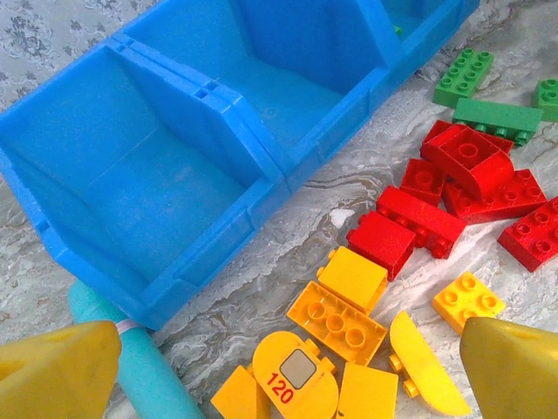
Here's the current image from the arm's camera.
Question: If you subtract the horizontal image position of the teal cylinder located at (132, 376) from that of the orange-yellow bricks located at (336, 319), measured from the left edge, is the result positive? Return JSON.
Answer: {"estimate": "yes"}

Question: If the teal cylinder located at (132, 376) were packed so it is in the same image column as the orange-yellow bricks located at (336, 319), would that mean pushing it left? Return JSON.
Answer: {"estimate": "no"}

